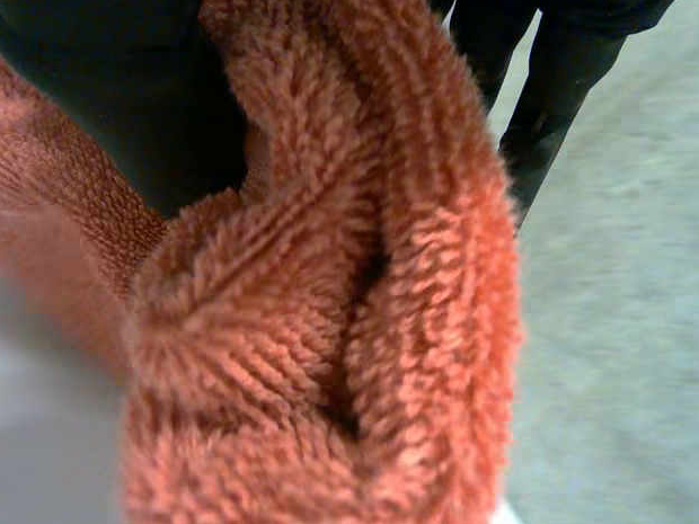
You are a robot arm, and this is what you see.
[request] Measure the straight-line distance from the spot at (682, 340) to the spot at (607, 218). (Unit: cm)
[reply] Roughly 16.3 centimeters.
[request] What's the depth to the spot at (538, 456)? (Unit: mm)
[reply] Roughly 553 millimeters.
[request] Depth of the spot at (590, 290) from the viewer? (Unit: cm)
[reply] Roughly 55.0 centimeters.
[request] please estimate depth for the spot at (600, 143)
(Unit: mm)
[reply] Roughly 565 millimeters.
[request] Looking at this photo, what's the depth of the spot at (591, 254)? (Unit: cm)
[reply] Roughly 55.4 centimeters.
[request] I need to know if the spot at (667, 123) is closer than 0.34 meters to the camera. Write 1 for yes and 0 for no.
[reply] 0
